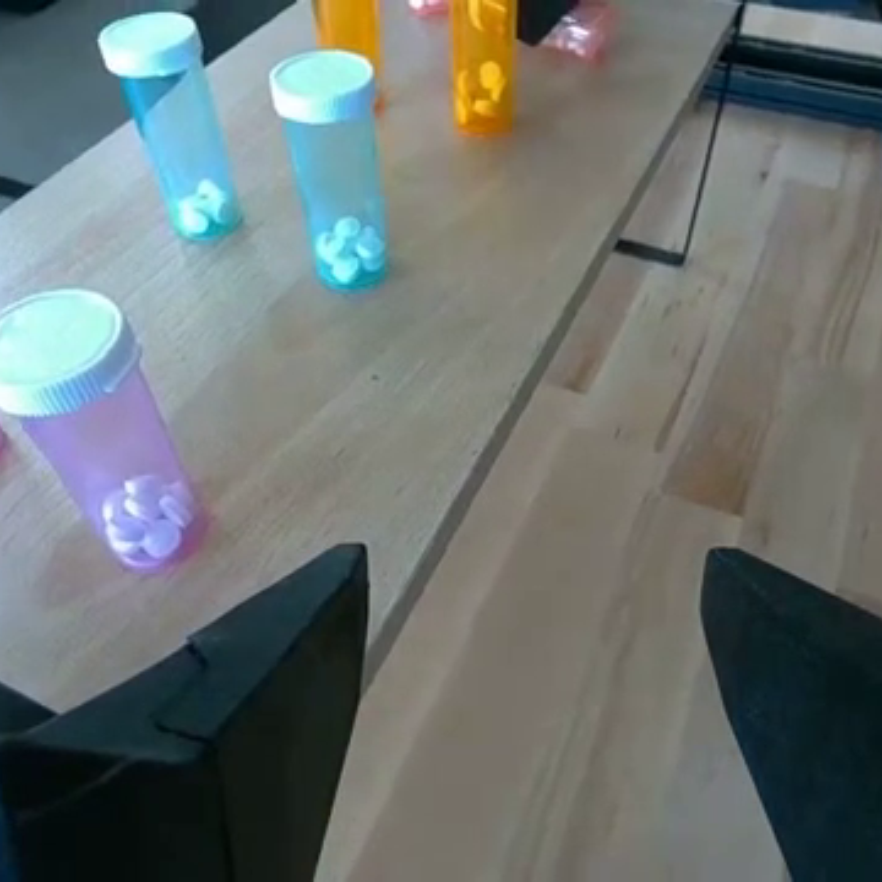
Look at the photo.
1. quick check: the orange bottle seen at 469,47 left or right of the tool tip
Left
2. In the direction the gripper is pointing, how far off is the orange bottle seen at 469,47, in millimetres?
209 millimetres
3. Please report the left/right offset of the white cap seen at 57,354 from the gripper. In millimetres, please.
83 millimetres to the left
